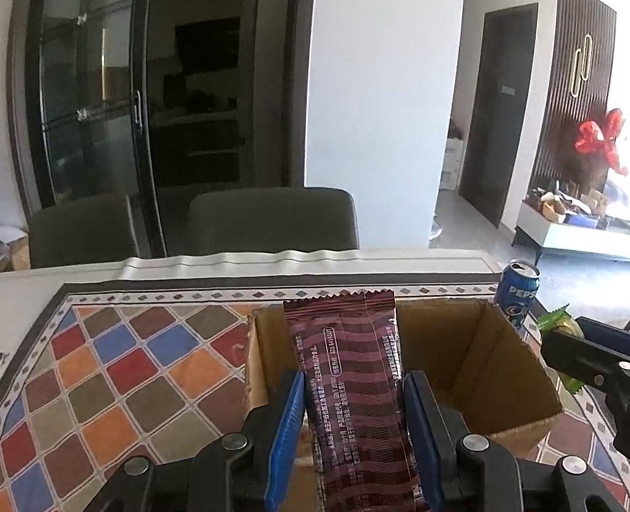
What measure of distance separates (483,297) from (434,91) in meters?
1.026

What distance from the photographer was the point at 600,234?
1.920m

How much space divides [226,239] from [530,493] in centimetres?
69.8

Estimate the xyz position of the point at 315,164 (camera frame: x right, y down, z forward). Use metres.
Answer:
(-0.005, -0.380, 1.361)

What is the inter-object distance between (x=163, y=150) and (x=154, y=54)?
1.080 m

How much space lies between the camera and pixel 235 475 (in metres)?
0.066

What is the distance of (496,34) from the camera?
2433mm

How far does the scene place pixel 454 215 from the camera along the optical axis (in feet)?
9.468

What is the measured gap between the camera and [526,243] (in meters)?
2.232

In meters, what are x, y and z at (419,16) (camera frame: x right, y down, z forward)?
(0.375, -0.983, 1.056)

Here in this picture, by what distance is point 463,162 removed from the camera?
3.334 metres

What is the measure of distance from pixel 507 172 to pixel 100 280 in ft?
9.998

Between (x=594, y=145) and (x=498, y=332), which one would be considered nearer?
(x=498, y=332)

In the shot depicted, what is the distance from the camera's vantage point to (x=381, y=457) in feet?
0.325

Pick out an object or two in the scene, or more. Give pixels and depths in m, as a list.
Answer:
- open cardboard box [490,355]: 0.296 m
- blue Pepsi can [518,292]: 0.430 m
- long maroon snack packet [358,404]: 0.111 m

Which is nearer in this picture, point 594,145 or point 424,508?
point 424,508

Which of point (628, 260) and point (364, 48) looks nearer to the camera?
point (364, 48)

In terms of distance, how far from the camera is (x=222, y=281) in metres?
0.600
